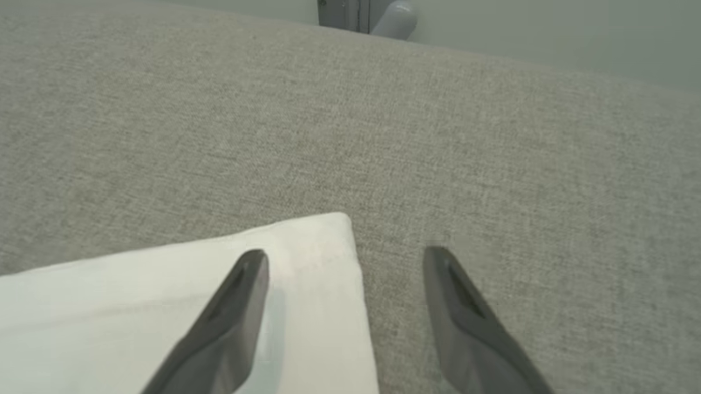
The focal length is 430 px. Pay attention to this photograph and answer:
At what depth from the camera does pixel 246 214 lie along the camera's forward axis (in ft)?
0.489

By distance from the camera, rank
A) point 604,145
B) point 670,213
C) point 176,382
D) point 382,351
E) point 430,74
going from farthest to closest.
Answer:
point 430,74
point 604,145
point 670,213
point 382,351
point 176,382

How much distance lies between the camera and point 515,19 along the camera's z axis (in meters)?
0.488

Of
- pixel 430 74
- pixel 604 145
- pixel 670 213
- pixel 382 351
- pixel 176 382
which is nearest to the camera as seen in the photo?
pixel 176 382

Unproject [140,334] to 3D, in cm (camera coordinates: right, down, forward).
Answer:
(-6.1, 4.0, 12.0)

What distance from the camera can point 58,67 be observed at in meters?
0.205

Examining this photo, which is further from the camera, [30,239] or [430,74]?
[430,74]

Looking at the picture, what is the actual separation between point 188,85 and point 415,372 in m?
0.157

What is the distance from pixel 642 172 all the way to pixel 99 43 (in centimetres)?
25.8

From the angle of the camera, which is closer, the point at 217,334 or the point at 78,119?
the point at 217,334

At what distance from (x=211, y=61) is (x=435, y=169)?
121mm

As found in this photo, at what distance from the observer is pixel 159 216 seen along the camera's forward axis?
0.147 meters

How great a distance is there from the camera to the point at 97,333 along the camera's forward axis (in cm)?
11.9

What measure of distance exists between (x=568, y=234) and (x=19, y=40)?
27.6 centimetres

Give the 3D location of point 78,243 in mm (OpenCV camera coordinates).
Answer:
(-91, 16, 138)

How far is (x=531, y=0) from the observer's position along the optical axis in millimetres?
466

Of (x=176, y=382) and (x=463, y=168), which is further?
(x=463, y=168)

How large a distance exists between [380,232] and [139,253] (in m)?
0.080

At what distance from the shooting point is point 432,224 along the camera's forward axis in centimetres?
15.2

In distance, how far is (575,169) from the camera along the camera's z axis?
0.176 metres

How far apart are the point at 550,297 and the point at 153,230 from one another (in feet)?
0.430

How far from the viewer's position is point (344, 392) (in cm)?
11.3

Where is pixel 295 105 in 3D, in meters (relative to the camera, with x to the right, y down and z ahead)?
(-0.024, -0.040, 0.192)
